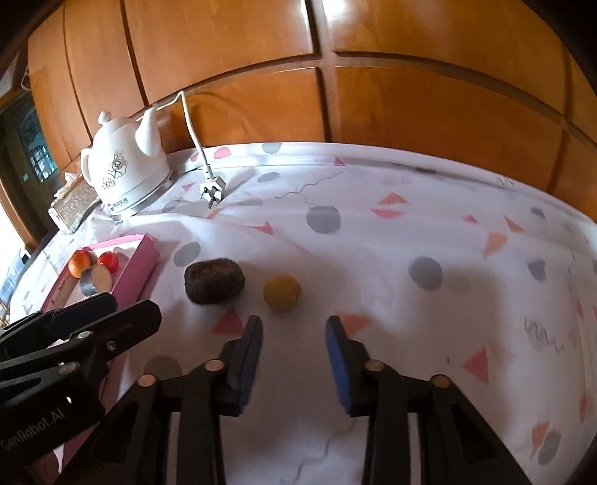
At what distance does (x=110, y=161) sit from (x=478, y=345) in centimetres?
48.7

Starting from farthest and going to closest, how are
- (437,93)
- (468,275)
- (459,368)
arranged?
(437,93) > (468,275) > (459,368)

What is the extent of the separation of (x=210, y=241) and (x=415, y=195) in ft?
0.731

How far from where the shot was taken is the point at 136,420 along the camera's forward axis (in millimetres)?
43

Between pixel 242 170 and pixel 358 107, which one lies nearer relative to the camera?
pixel 358 107

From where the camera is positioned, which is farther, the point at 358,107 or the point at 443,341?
the point at 358,107

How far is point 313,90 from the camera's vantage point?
25.2 centimetres

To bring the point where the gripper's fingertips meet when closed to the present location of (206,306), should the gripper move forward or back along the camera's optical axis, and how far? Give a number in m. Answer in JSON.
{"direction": "forward", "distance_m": 0.025}

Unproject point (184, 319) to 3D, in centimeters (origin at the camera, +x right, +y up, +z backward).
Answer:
(-8.4, -4.6, -15.9)

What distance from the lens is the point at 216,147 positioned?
331 millimetres

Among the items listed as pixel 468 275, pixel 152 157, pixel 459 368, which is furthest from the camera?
pixel 152 157

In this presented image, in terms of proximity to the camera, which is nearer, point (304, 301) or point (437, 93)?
point (304, 301)

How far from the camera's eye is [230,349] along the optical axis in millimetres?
86

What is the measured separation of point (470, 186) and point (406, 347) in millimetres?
238

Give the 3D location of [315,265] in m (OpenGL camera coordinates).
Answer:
(0.017, -0.004, -0.179)

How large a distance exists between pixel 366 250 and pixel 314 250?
43 millimetres

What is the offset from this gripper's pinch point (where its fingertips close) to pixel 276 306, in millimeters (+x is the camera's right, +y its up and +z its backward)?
(-12, 5, -23)

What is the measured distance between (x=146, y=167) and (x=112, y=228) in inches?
4.73

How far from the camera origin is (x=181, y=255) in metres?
0.208

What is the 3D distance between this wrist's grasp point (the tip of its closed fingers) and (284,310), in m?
0.028

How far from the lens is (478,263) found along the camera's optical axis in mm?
153

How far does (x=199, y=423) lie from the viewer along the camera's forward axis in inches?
1.89

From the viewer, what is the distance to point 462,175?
0.759ft

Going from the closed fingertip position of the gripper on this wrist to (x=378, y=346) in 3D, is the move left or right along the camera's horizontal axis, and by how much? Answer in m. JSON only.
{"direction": "right", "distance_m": 0.053}

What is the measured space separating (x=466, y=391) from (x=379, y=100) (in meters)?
0.321

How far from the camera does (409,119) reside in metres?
0.231

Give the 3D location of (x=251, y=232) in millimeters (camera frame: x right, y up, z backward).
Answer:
(-37, 25, -205)
